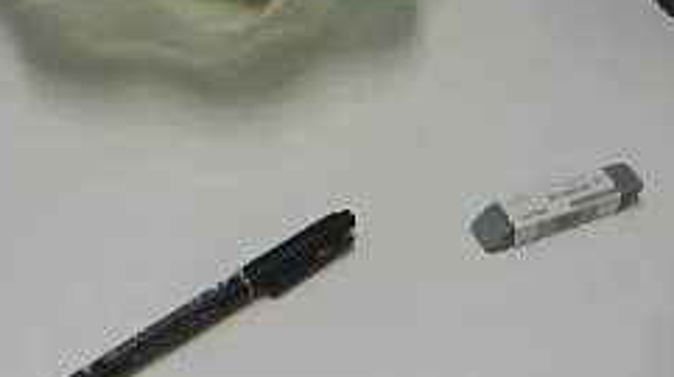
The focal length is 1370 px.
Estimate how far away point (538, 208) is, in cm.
50.1
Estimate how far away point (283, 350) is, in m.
0.469
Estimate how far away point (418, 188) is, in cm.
52.2
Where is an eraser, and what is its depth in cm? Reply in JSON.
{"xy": [513, 222], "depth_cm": 49.6}
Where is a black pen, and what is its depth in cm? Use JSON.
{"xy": [320, 241], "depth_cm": 48.9}
